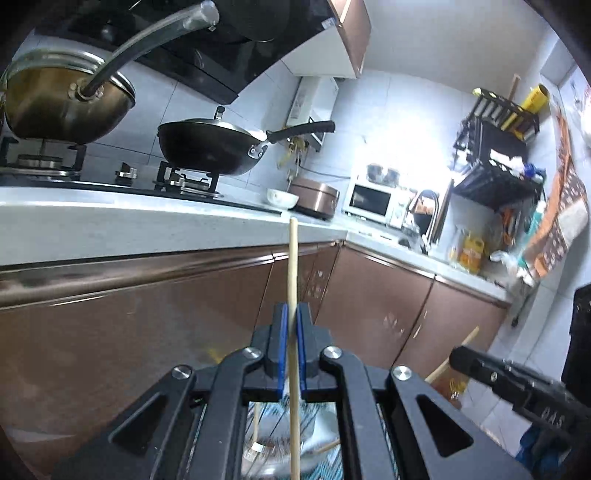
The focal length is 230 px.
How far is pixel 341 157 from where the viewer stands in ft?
5.019

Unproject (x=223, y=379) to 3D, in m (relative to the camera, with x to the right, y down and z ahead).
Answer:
(-0.023, 0.044, 0.064)

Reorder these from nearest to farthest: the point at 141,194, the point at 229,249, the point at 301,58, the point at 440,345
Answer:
1. the point at 141,194
2. the point at 229,249
3. the point at 440,345
4. the point at 301,58

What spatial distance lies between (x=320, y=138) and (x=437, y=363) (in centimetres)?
152.1

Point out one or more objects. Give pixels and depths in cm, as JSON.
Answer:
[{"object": "long pale wooden chopstick", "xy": [293, 266], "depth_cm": 14.5}]

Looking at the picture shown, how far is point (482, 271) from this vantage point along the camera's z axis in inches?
41.95

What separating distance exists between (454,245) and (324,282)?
3.131 ft

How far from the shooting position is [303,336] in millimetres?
92

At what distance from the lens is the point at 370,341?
0.964 m

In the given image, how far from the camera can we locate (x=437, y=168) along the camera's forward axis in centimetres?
126.2

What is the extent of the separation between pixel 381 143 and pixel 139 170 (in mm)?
1492

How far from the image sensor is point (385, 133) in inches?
54.89

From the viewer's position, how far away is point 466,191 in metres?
1.062

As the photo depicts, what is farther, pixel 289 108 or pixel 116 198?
pixel 289 108

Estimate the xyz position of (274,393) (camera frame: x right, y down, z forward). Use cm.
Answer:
(-0.6, 4.7, 6.3)

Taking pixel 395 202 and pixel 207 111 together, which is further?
pixel 395 202

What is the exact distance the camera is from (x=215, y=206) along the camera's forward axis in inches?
12.89

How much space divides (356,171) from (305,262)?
1.107 metres
